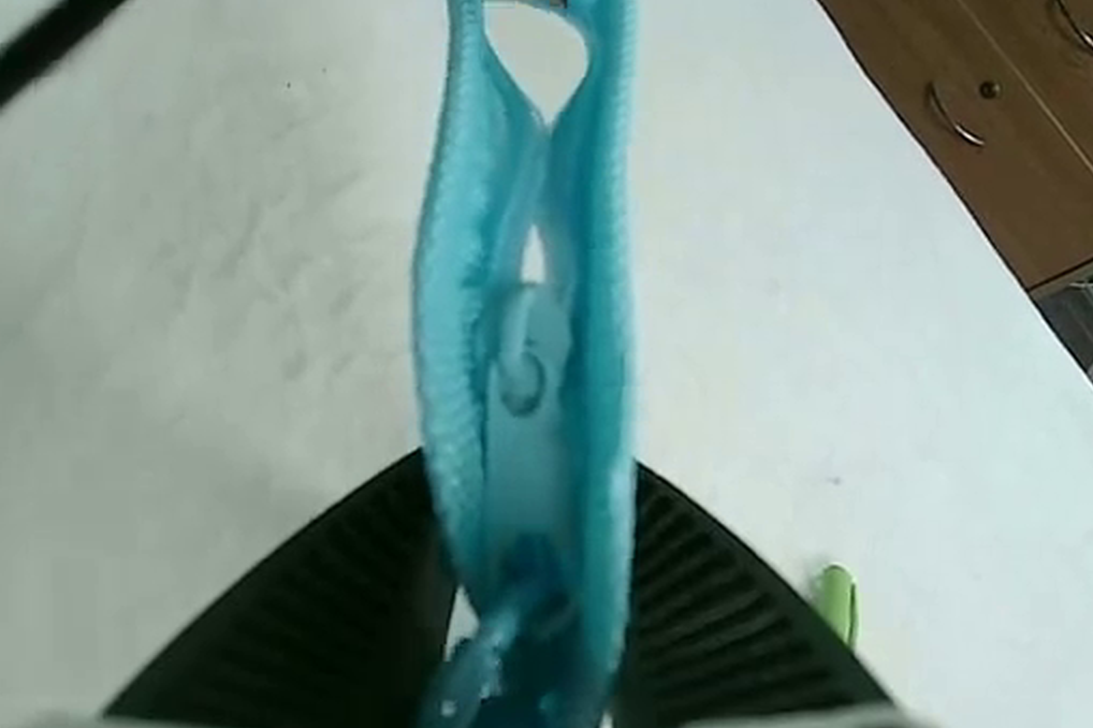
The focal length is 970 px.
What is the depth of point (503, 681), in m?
0.109
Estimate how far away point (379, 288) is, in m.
0.327
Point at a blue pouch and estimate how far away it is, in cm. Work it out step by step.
Location: (522, 361)
Edge pixels: (417, 373), (632, 373)
Apparent size = 632 - 417 = 215 px
Actual size ≈ 2.4 cm
Depth = focal length * actual size / apparent size = 970 * 2.4 / 215 = 10.8 cm
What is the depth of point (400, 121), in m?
0.356
